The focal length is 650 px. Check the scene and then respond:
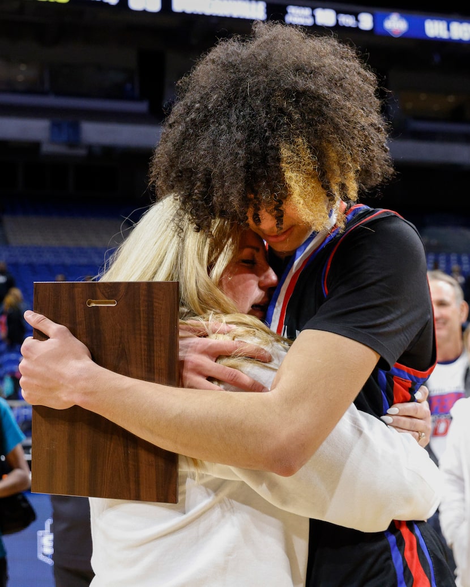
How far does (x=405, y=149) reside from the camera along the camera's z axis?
12.7 m

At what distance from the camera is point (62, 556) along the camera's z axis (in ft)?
6.81

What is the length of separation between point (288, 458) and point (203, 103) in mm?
695

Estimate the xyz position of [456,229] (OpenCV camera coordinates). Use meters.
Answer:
(4.87, -1.41, 14.34)

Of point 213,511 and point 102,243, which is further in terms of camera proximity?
point 102,243

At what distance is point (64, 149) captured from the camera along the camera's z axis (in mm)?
11523

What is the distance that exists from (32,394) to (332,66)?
0.84 m

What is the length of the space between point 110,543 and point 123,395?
0.33 meters

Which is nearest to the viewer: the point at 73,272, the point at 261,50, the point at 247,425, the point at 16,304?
the point at 247,425

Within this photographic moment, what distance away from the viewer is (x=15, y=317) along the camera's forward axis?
26.8 feet

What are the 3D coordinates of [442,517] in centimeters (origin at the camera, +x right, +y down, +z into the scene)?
(82, 88, 256)

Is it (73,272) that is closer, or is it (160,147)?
(160,147)

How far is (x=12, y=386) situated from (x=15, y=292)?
7.38 feet

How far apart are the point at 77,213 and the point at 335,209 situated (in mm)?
13029

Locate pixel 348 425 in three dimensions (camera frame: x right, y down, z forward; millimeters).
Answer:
(199, 232, 1144)

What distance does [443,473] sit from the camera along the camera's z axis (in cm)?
264

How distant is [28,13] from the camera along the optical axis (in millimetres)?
8117

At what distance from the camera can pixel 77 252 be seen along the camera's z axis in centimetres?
1205

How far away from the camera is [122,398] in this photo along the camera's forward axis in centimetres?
111

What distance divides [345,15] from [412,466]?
7.75 metres

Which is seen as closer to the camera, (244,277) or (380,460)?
(380,460)

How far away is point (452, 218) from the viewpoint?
49.1 feet

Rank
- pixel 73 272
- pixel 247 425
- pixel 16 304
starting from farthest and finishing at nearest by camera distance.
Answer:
1. pixel 73 272
2. pixel 16 304
3. pixel 247 425
